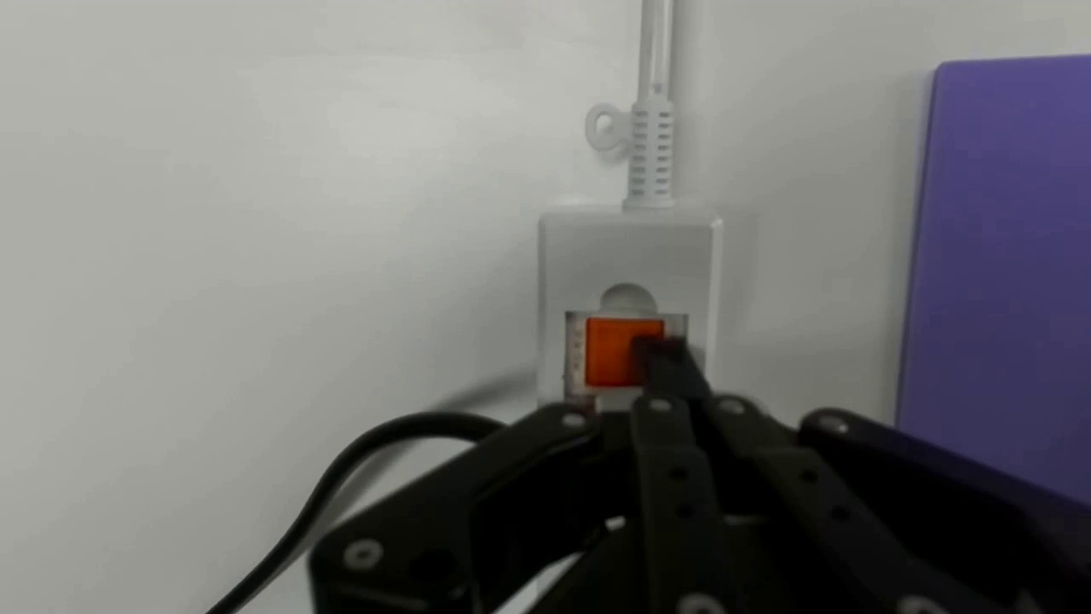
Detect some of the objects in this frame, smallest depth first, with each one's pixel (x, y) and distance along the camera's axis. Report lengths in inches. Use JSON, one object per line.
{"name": "purple box", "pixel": [996, 370], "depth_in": 7.7}
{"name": "black cable", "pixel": [462, 426], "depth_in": 8.5}

